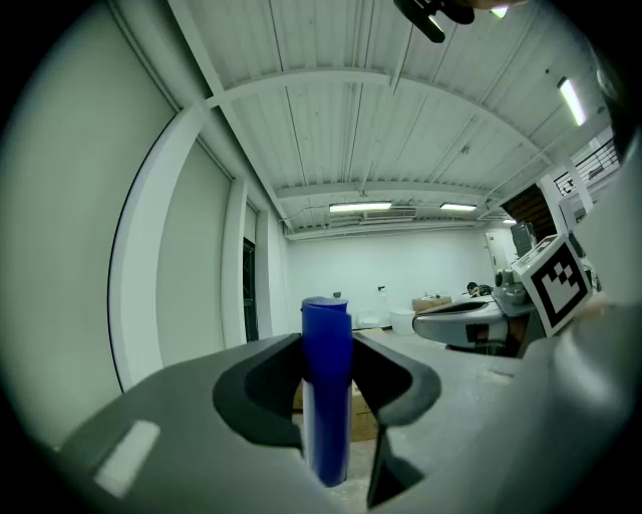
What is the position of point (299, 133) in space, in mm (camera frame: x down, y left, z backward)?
(-1420, 246, -1399)

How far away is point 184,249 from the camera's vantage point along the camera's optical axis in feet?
2.91

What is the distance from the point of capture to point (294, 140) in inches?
58.38

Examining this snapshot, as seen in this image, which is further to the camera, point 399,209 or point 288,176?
point 399,209

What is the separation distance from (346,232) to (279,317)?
215.8 centimetres

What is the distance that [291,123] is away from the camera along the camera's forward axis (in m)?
1.28

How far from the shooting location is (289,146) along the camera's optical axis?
155.3 centimetres

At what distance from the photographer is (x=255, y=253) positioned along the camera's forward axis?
215.3 cm

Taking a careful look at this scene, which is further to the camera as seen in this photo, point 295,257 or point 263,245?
point 295,257

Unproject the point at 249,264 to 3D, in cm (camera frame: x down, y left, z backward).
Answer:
(7.3, 105.4, -209.0)

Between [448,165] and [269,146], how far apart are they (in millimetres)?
2724

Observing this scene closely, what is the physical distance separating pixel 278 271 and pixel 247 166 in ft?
5.43

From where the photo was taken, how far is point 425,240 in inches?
134.46

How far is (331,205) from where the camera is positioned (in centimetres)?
237.9

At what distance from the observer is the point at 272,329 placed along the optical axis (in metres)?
1.93

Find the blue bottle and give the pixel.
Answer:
(325, 387)

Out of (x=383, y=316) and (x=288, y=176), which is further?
(x=383, y=316)

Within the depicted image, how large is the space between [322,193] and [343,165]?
519mm
